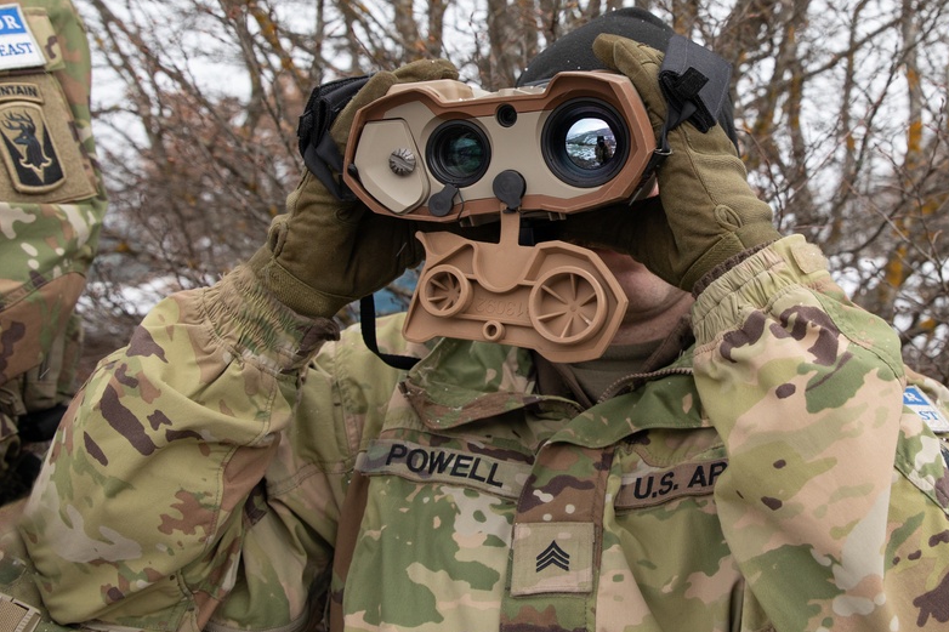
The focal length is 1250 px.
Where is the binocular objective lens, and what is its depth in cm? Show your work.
Location: (585, 142)
Edges: (577, 186), (594, 100)
Span in the image = √((594 − 577)² + (186 − 100)²) = 88 px
True span ≈ 5.6 cm
Depth = focal length × true span / span in the image = 1250 × 5.6 / 88 = 79.5 cm
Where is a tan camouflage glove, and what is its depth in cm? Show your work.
Location: (336, 228)
Edges: (302, 313), (416, 61)
Span in the image = √((416 − 302)² + (313 − 61)²) = 277 px
True span ≈ 19.7 cm
Depth = focal length × true span / span in the image = 1250 × 19.7 / 277 = 88.9 cm
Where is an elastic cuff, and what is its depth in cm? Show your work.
Location: (756, 284)
Edges: (693, 318), (819, 249)
Span in the image = √((819 − 693)² + (318 − 249)²) = 144 px
True span ≈ 9.0 cm
Depth = focal length × true span / span in the image = 1250 × 9.0 / 144 = 78.1 cm
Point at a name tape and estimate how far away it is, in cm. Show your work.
Location: (444, 467)
Edges: (362, 455), (527, 478)
Span in the image = √((527 − 362)² + (478 − 455)²) = 167 px
True span ≈ 11.9 cm
Depth = focal length × true span / span in the image = 1250 × 11.9 / 167 = 89.1 cm
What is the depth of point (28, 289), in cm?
92.8
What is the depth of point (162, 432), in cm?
83.8
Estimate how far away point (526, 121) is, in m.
0.79
